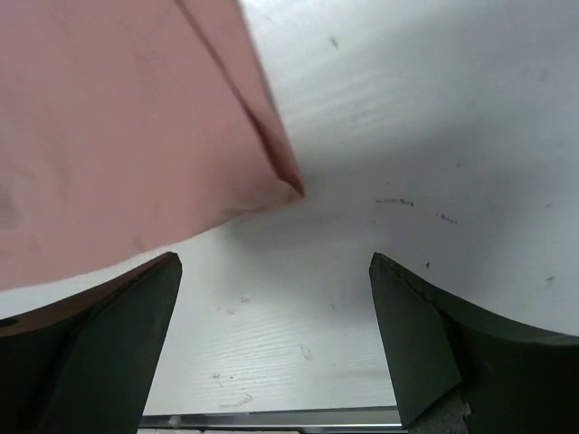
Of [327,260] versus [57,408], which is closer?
[57,408]

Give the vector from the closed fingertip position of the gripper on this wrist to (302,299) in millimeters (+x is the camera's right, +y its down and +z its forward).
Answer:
(13, 25, 42)

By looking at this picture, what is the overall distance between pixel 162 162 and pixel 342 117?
3.34 inches

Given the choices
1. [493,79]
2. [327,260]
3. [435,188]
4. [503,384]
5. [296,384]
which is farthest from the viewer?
[296,384]

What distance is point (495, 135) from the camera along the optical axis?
0.415 ft

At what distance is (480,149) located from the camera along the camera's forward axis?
130 mm

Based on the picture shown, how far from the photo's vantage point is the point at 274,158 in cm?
15.1

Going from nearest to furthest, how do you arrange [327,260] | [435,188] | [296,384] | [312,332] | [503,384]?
1. [503,384]
2. [435,188]
3. [327,260]
4. [312,332]
5. [296,384]

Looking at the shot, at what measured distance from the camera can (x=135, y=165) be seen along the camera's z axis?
0.167m

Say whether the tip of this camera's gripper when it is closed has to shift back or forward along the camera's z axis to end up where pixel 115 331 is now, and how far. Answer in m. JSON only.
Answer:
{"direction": "back", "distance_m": 0.055}

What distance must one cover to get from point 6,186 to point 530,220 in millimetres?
257

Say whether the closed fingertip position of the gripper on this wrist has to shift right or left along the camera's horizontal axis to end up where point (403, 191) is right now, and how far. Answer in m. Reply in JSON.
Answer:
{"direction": "right", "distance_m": 0.053}

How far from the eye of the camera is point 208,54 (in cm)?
13.3

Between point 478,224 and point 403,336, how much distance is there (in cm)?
6.7

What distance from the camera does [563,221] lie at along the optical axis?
0.451ft

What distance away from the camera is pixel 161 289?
12.7 cm

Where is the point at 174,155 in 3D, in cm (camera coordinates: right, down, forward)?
(-5.2, -3.0, 16.0)

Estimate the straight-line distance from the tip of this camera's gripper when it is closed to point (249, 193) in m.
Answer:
0.035

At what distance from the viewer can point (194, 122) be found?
0.490 ft

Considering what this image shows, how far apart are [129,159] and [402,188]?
124mm

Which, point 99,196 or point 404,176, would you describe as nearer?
point 404,176

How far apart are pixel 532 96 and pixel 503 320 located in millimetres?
81

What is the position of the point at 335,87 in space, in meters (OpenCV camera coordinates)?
(0.017, -0.050, 0.130)

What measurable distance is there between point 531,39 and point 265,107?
0.298 ft

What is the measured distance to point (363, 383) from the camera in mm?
220

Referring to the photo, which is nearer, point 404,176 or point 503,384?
point 503,384

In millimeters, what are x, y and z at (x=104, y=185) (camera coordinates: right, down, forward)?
(-93, -18, 177)
